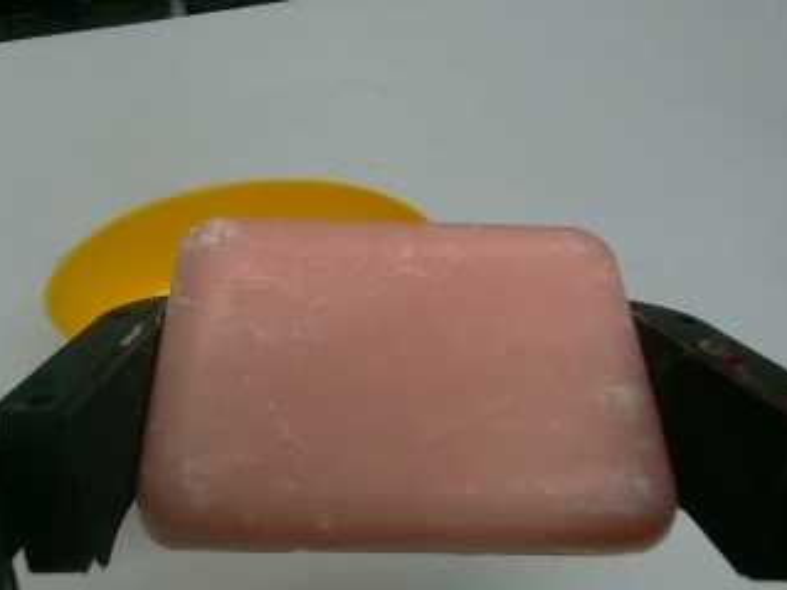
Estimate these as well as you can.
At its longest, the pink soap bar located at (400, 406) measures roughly 7.1 cm.
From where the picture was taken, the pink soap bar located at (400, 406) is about 7.4 cm away.
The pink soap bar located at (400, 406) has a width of 4.8 cm.
